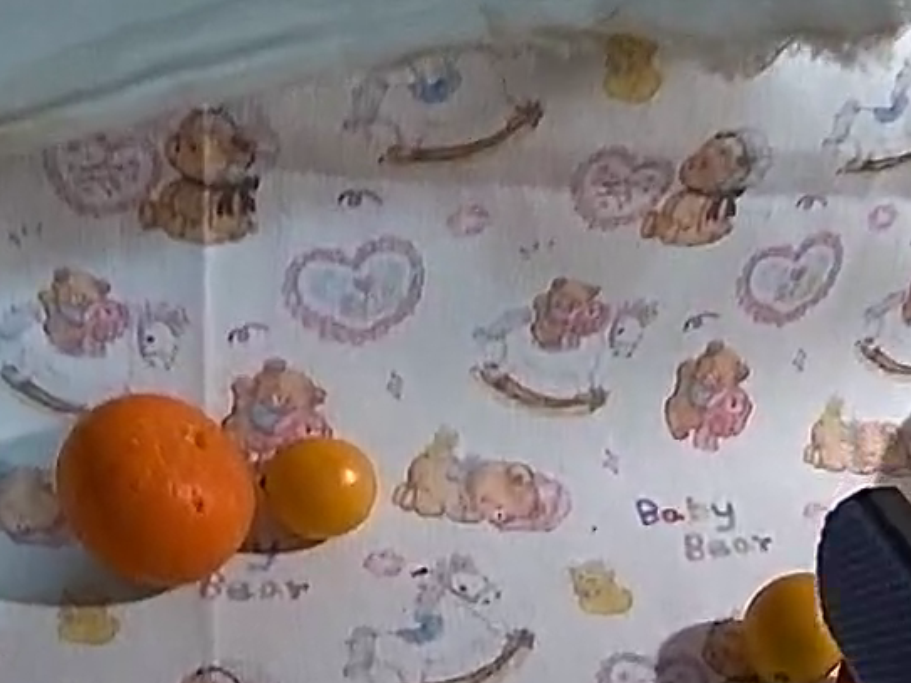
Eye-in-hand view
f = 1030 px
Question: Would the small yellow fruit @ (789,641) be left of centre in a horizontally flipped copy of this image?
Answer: Yes.

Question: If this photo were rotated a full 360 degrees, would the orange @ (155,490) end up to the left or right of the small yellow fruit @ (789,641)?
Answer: Left.

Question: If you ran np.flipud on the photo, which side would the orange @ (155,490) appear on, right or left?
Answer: Left.

